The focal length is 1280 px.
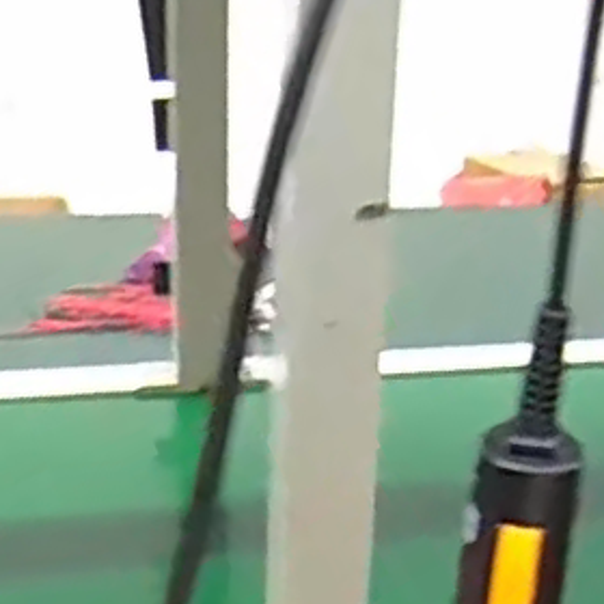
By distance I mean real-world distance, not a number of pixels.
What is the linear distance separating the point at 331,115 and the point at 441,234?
1.49m

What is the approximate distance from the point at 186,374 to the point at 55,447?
0.13m

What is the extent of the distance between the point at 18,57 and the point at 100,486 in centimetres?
176.0

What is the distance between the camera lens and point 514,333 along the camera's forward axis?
2.02 m

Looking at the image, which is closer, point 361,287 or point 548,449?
point 548,449

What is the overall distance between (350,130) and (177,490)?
1.947 ft

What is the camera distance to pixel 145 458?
3.391 ft

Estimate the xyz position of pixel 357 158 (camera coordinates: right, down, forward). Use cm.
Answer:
(2.2, -5.6, 50.1)

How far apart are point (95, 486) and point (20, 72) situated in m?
1.75

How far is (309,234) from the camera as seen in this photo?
51.9cm

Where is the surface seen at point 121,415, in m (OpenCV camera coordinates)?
(-0.140, 0.090, 1.029)

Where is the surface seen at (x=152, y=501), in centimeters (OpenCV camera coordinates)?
(-11.8, 16.0, 104.0)

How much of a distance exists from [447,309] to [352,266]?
1.49 m

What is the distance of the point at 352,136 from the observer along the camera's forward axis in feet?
1.64

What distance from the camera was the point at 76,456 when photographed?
104.8 cm

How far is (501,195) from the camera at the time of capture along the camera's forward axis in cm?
244.7

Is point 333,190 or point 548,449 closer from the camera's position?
point 548,449

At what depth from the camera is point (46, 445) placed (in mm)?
1051

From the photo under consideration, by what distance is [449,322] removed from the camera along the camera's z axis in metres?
2.00

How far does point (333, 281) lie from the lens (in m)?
0.52
